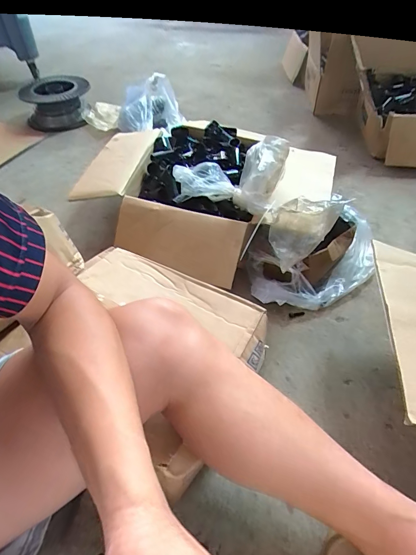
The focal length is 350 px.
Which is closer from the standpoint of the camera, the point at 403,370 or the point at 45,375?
the point at 45,375

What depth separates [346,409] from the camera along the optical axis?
1.869 feet

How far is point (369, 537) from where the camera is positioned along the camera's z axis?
37.8cm

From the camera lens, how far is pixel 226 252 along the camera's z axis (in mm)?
678

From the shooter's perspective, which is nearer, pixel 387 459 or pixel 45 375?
pixel 45 375

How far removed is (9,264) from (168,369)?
7.39 inches

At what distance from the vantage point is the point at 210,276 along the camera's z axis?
2.209 ft

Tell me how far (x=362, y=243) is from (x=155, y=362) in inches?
21.37

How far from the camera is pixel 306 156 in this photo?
2.791 ft

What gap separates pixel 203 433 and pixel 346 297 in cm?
45.2

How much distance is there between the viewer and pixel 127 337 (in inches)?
14.76

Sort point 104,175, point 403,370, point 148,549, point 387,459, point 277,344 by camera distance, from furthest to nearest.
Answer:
point 104,175 > point 277,344 > point 387,459 > point 403,370 > point 148,549

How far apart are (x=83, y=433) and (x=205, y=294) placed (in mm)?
343

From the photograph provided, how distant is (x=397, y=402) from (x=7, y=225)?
23.44 inches

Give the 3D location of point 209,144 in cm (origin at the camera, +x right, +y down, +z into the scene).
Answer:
(0.4, -34.5, 90.9)

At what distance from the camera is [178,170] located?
0.729 metres

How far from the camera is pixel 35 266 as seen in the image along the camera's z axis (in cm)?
29.9

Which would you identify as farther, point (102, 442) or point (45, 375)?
point (45, 375)

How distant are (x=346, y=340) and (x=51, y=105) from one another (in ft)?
4.374

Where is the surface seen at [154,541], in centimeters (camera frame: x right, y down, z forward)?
(-3.0, 14.9, 19.7)

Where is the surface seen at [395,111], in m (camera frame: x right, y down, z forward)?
(0.519, -0.461, 0.970)

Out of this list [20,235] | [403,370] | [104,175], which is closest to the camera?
[20,235]

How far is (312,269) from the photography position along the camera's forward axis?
723 mm
